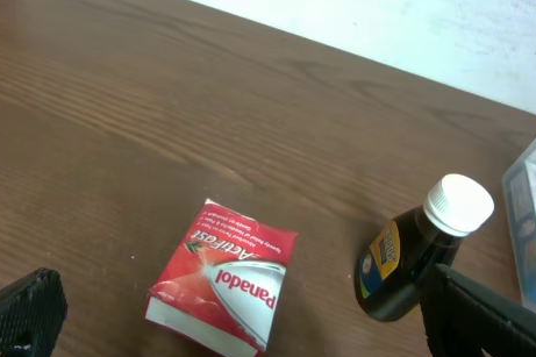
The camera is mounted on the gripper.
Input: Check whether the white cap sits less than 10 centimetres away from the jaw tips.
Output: No
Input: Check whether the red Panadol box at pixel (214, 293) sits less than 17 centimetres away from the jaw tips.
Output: Yes
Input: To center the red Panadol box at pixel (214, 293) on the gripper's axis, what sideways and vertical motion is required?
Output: 1.1 centimetres to the left and 9.6 centimetres down
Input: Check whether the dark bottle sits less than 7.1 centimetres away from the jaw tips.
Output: No
